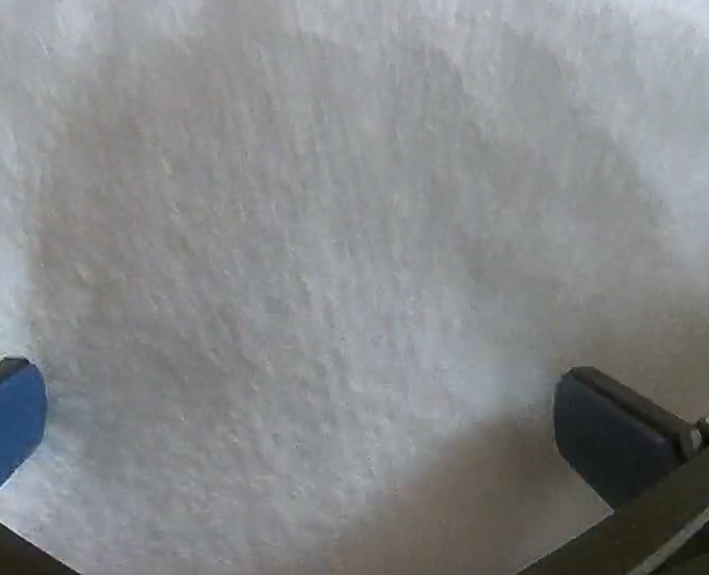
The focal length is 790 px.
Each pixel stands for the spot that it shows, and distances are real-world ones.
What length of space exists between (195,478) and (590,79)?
12.9 cm

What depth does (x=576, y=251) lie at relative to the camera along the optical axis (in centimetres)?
16.7

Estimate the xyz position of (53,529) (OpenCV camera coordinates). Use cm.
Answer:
(-5.4, 4.6, 13.3)

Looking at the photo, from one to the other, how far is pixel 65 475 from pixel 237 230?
2.42 inches

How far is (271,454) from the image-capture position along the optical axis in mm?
146

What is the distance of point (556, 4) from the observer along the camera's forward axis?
7.67 inches

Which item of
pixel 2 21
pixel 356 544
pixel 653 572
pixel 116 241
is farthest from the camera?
pixel 2 21

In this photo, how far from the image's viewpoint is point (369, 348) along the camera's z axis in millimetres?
156

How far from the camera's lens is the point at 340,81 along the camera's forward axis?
180 millimetres

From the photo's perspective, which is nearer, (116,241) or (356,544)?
(356,544)

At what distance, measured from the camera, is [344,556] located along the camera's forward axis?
138mm

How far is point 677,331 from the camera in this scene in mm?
162

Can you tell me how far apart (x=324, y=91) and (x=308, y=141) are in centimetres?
1.4

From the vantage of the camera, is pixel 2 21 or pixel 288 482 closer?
pixel 288 482

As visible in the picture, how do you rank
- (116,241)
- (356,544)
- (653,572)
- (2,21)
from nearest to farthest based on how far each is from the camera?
1. (653,572)
2. (356,544)
3. (116,241)
4. (2,21)

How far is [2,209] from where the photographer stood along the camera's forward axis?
163 mm

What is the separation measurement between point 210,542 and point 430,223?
79mm

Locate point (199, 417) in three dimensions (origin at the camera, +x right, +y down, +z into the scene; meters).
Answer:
(-0.029, 0.025, 0.148)

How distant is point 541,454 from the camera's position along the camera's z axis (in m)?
0.149

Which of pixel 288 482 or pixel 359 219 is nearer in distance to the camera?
pixel 288 482

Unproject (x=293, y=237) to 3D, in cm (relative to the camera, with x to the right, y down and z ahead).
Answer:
(-1.3, -1.0, 16.4)

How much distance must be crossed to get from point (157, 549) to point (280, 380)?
0.040 m

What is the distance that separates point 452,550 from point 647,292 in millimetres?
69
